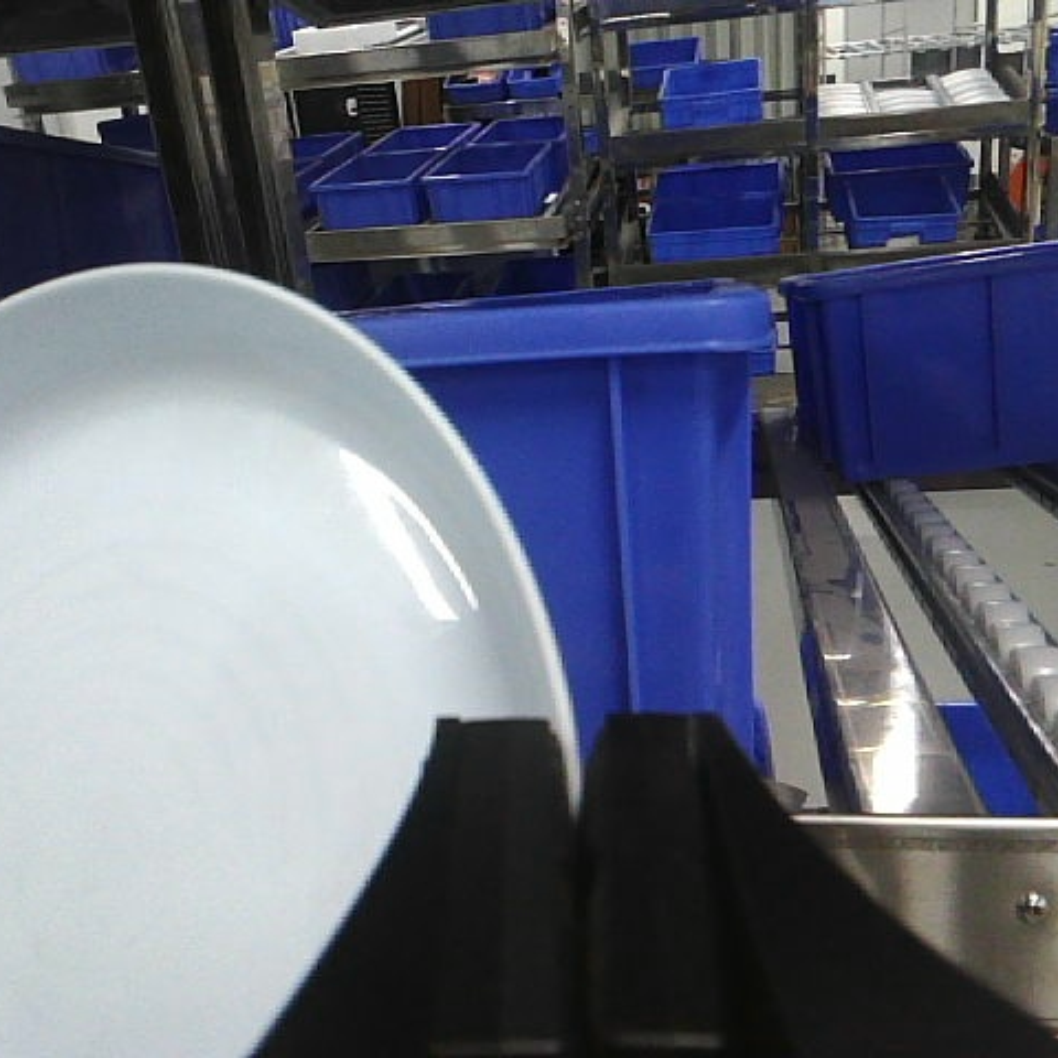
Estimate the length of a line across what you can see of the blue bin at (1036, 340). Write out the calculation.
Physical size ~ 17.5 cm
Endpoints: (1027, 245), (1049, 460)
Size in the image = sqrt((1049 - 1027)**2 + (460 - 245)**2) = 216 px
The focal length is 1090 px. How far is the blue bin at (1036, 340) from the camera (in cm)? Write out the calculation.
Distance = focal length * physical size / size in the image = 1090 * 17.5 / 216 = 88.3 cm
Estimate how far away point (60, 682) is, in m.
0.171
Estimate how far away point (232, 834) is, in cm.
15.9
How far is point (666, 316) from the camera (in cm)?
28.8
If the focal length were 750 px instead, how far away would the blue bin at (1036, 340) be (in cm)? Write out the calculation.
Distance = focal length * physical size / size in the image = 750 * 17.5 / 216 = 60.8 cm
